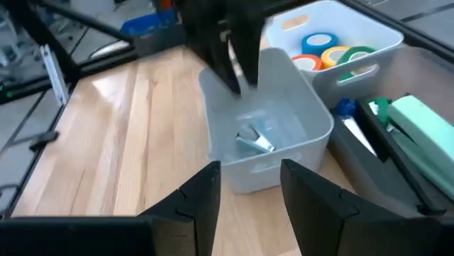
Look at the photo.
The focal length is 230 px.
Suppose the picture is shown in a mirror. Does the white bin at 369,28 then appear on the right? no
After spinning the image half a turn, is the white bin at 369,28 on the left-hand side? yes
